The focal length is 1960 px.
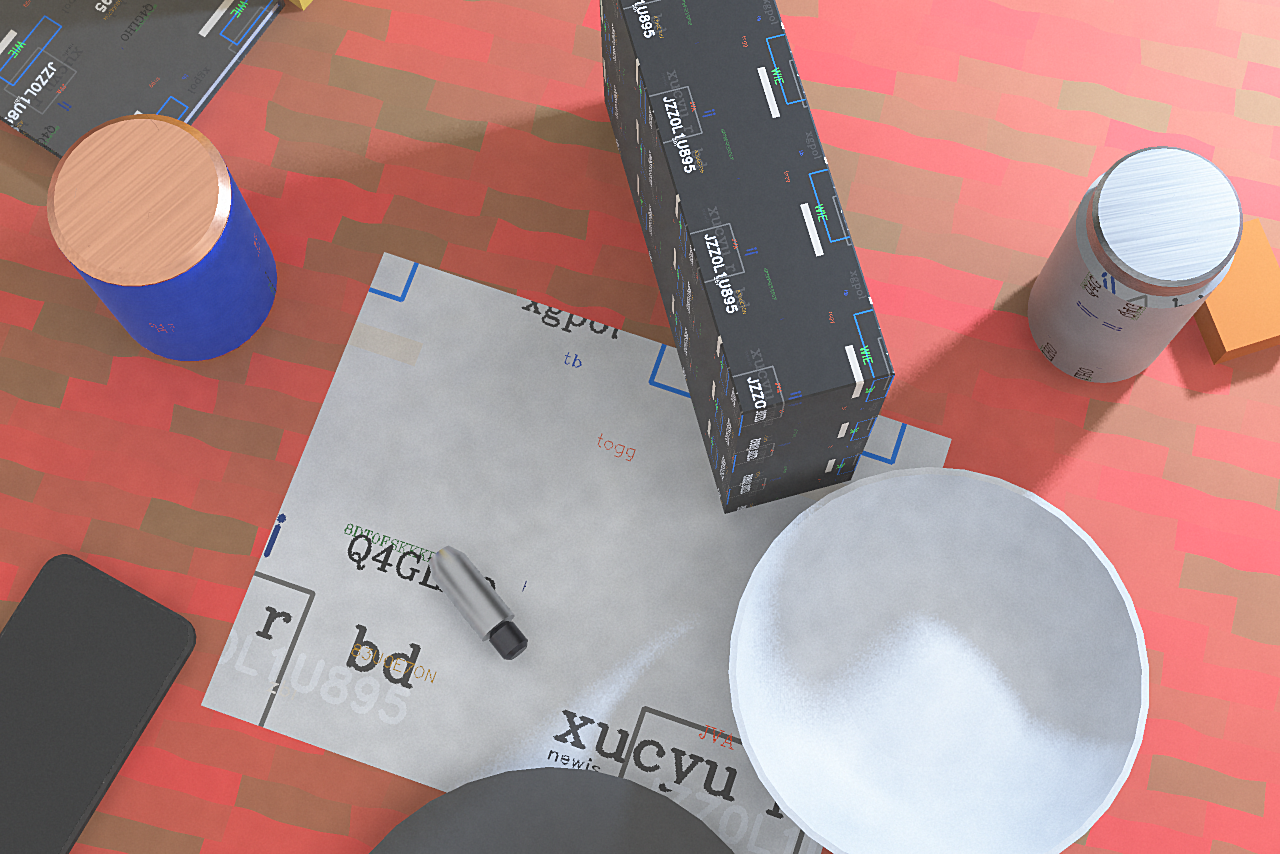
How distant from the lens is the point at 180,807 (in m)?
0.829

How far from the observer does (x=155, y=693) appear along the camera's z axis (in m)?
0.834

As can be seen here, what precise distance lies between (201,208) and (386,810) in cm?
26.2

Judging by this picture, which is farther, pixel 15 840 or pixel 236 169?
pixel 236 169

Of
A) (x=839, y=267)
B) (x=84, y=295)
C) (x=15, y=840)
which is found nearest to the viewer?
(x=839, y=267)

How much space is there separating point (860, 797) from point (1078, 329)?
21.6 centimetres

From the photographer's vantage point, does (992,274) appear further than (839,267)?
Yes

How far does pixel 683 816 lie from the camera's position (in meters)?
0.812

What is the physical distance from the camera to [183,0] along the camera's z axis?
0.917m

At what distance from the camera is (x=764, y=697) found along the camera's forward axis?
2.681 feet

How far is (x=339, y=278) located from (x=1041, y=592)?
341mm

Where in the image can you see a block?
[1244,301]

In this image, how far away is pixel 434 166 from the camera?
90.5 cm

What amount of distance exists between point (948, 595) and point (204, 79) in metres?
0.412

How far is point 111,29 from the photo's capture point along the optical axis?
914 millimetres

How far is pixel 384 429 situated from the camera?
0.872 m

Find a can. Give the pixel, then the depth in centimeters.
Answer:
(163,236), 78.0 centimeters

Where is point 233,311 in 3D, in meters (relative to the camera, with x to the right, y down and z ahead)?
(-0.175, -0.050, 0.843)

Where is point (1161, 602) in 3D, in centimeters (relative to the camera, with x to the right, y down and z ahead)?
(22.6, 7.6, 85.1)
